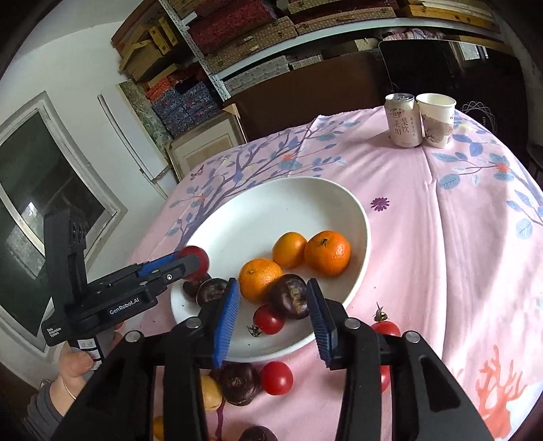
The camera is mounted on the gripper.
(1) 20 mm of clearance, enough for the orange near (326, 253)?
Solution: no
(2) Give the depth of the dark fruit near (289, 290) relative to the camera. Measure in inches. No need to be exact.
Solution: about 7 in
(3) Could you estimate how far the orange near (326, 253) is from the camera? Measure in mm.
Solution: about 182 mm
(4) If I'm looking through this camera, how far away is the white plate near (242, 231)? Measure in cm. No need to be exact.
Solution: about 32 cm
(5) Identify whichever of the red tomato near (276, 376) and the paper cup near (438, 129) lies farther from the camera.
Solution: the paper cup
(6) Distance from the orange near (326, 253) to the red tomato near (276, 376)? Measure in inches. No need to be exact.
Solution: about 5 in
